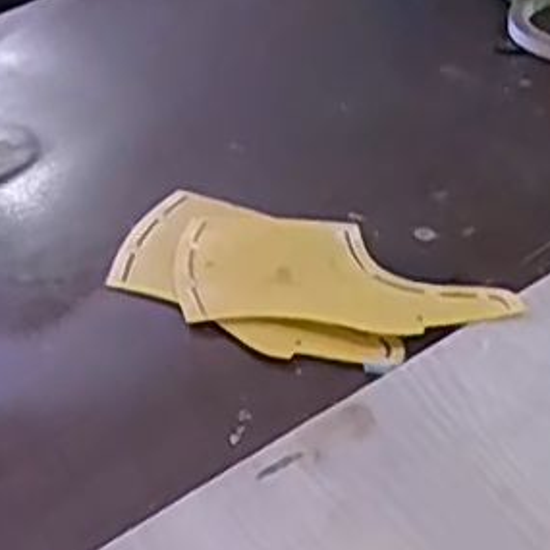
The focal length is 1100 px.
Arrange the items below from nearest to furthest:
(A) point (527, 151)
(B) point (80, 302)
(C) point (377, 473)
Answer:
(C) point (377, 473), (B) point (80, 302), (A) point (527, 151)

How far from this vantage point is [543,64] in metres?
0.596

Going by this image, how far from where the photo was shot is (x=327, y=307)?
1.406 ft

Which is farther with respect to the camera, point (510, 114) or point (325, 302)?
point (510, 114)

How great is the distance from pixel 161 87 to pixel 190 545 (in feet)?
1.319

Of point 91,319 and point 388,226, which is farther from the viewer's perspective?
point 388,226

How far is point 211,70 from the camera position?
2.309 ft

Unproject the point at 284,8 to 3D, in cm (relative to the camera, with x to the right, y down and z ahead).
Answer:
(0.6, -17.5, 72.3)

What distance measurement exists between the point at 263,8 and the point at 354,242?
295mm

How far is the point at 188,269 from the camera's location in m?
0.461

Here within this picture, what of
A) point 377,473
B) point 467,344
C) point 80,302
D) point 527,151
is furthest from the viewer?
point 527,151

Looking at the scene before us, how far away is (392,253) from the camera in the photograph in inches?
18.33

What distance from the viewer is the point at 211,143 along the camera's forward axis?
732mm

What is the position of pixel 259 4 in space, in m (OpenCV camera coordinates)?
(-0.010, -0.174, 0.709)

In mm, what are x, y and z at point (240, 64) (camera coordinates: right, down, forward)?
(-23, -137, 717)

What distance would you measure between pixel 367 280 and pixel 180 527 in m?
0.138

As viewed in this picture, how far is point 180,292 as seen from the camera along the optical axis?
447 millimetres

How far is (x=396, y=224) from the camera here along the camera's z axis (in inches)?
18.90

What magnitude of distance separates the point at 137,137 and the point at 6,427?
33.8 centimetres

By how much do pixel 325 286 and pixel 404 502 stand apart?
115 mm

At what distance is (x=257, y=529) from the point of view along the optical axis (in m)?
0.340

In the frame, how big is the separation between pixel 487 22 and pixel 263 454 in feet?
1.195

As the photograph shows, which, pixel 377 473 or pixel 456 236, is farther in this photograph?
pixel 456 236
